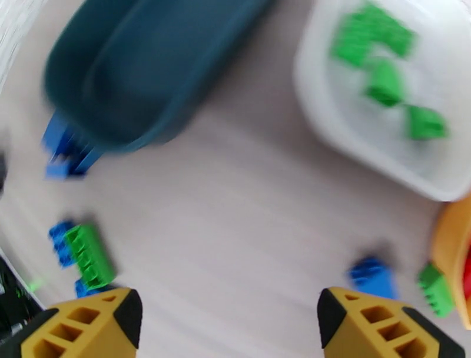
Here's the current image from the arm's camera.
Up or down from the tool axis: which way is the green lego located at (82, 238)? Down
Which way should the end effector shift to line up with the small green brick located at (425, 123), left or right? Right
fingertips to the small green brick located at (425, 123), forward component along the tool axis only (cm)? Roughly 9.8 cm
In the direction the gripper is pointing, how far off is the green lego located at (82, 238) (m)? Roughly 0.101 m
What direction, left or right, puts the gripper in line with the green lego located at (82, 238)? Left
